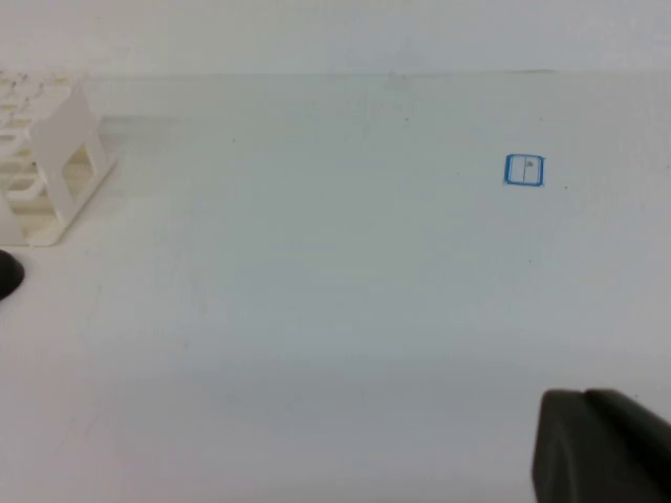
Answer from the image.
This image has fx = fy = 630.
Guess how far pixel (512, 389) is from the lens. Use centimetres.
I'd estimate 31.3 cm.

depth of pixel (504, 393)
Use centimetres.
About 31.2 cm from the camera.

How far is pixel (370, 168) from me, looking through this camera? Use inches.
The depth is 18.5 in.

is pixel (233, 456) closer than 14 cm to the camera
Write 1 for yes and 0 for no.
0

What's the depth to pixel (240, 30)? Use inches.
Its depth is about 22.6 in.

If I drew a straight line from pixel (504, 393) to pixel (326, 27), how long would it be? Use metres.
0.384 m

